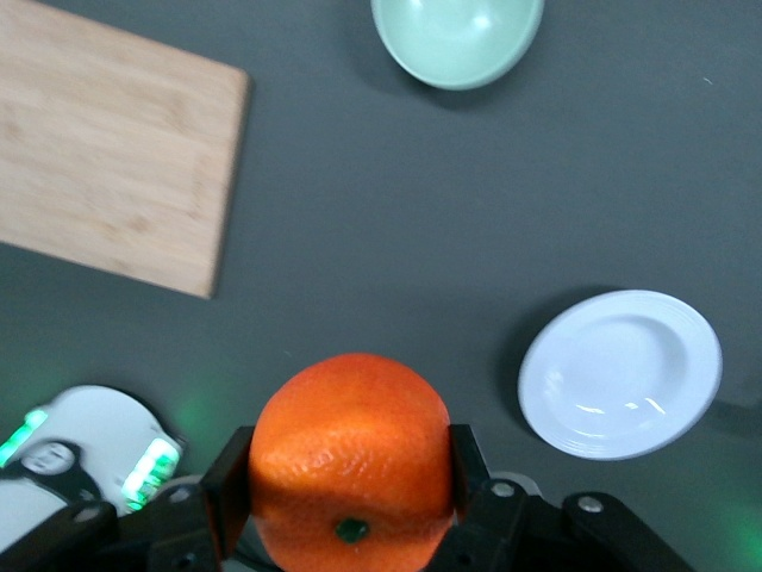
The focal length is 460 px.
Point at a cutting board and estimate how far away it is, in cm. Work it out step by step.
Location: (120, 122)
Edges: (75, 261), (137, 36)
Size in pixels = sqrt((137 - 75)**2 + (261 - 36)**2) = 233 px
Real size ~ 24.3 cm
Depth = focal length * real size / size in pixels = 460 * 24.3 / 233 = 48.0 cm
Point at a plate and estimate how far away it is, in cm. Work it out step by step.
Location: (620, 374)
Edges: (519, 375), (720, 375)
Size in pixels = 720 - 519 = 201 px
Real size ~ 22.5 cm
Depth = focal length * real size / size in pixels = 460 * 22.5 / 201 = 51.5 cm
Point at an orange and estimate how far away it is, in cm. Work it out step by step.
Location: (350, 467)
Edges: (249, 462), (450, 462)
Size in pixels = 450 - 249 = 201 px
Real size ~ 6.0 cm
Depth = focal length * real size / size in pixels = 460 * 6.0 / 201 = 13.7 cm
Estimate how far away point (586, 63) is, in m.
0.431
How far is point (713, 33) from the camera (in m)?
0.421
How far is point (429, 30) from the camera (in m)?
0.417
